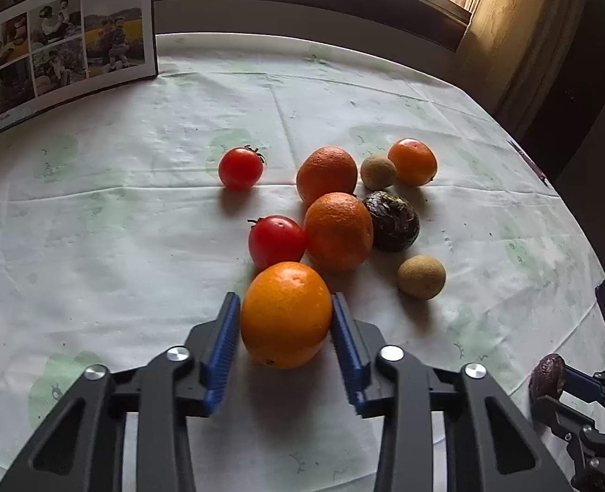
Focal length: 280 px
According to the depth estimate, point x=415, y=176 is 204 mm from the camera.
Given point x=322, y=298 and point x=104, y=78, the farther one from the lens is point x=104, y=78.
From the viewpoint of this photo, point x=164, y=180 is 165 mm away.
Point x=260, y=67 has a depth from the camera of 297 mm.
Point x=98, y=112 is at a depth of 194 mm.
